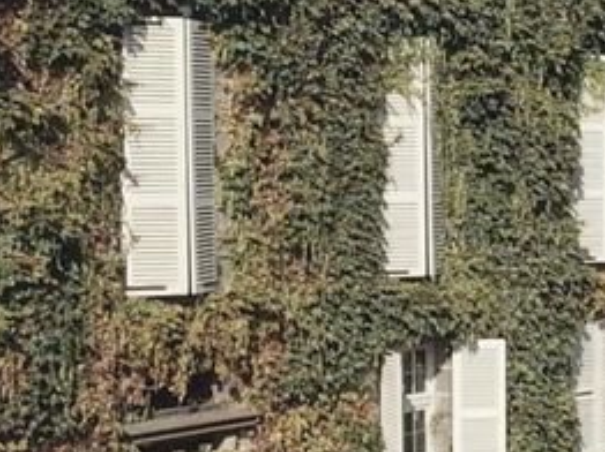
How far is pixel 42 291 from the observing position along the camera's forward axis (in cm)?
1323

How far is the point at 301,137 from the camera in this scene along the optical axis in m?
15.0

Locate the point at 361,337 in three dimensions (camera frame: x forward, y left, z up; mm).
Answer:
(15473, -515, -983)

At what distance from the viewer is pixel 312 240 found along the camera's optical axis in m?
15.1

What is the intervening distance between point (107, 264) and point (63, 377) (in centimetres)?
94

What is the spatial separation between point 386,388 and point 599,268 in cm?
353

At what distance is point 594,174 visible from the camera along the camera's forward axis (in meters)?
18.1

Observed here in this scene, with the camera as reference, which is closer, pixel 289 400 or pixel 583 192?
pixel 289 400

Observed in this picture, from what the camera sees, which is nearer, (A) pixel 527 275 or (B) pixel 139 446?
(B) pixel 139 446

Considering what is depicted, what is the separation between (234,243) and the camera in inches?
579

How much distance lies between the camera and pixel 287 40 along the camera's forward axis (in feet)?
48.9

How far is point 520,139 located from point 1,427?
631 cm

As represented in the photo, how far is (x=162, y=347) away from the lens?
1395 centimetres

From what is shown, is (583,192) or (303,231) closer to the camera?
(303,231)

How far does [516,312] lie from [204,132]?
164 inches

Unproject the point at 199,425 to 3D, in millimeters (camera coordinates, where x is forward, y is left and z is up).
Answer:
(14480, 836, -1632)

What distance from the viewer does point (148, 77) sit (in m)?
14.0

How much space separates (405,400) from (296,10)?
12.7ft

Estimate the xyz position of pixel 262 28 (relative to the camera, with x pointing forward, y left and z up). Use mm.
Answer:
(14728, 328, 1629)

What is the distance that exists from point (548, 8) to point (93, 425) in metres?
6.59

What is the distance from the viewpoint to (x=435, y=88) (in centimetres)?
1630
